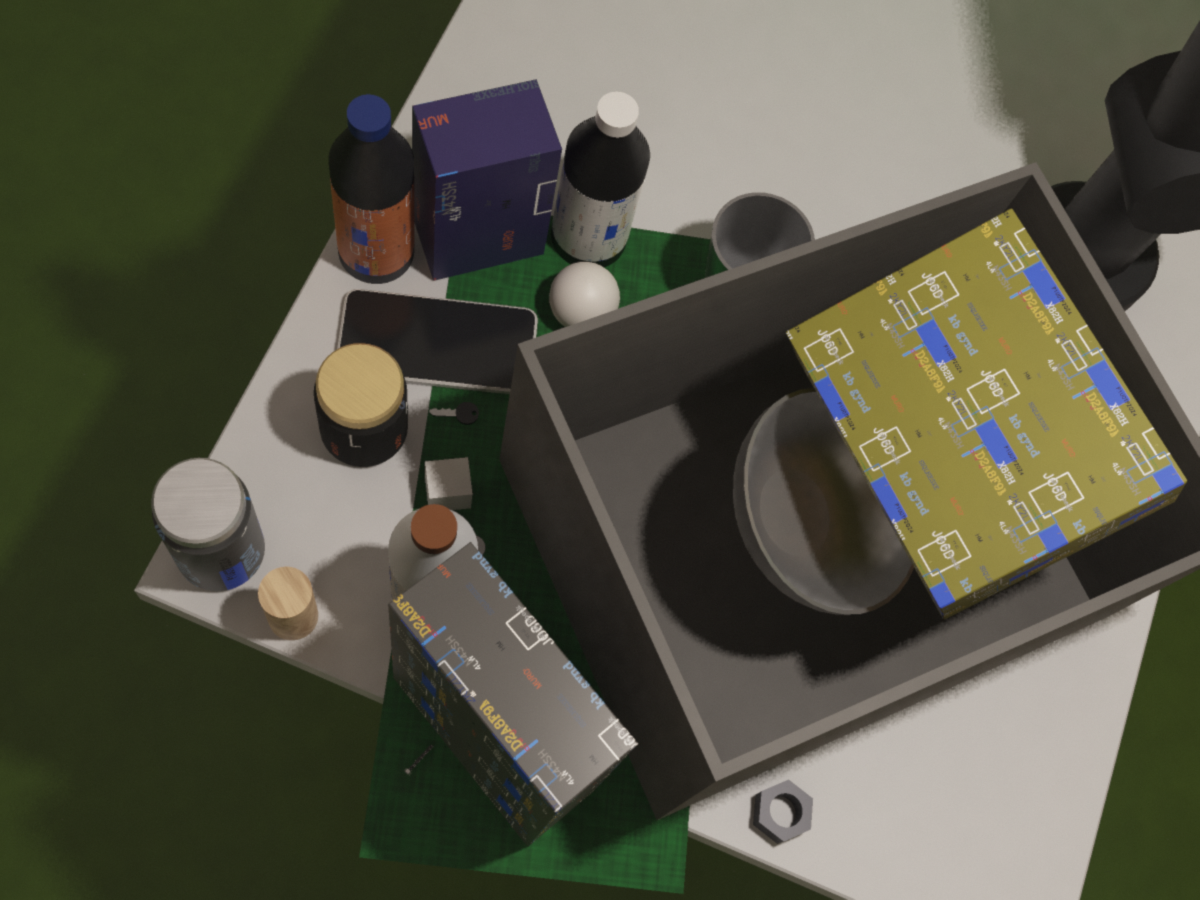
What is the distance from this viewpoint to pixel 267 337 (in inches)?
71.89

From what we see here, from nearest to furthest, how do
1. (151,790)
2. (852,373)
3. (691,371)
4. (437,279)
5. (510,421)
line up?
1. (852,373)
2. (510,421)
3. (691,371)
4. (437,279)
5. (151,790)

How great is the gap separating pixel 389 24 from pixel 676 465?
1130 millimetres

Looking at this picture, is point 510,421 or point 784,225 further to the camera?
point 784,225

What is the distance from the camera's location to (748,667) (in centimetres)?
108.4

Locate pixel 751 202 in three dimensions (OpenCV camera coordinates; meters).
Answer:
(0.119, -0.194, 1.117)

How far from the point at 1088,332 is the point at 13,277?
140.1cm

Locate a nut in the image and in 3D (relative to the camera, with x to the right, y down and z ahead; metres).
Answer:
[798,803], at (0.145, 0.258, 1.041)

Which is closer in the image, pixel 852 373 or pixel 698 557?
pixel 852 373

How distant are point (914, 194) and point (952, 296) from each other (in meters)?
0.348

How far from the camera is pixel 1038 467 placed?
89.2cm

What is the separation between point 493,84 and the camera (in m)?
1.240

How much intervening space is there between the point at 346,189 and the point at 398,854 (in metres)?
0.477

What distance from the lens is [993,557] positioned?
887mm

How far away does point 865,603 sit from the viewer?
3.239 ft

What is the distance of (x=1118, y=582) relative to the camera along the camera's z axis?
1.089m

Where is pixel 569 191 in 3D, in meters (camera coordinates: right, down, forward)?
(-0.023, -0.199, 1.096)

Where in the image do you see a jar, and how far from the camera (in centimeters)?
(361, 405), 102.3 centimeters

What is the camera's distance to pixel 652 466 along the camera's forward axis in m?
1.131
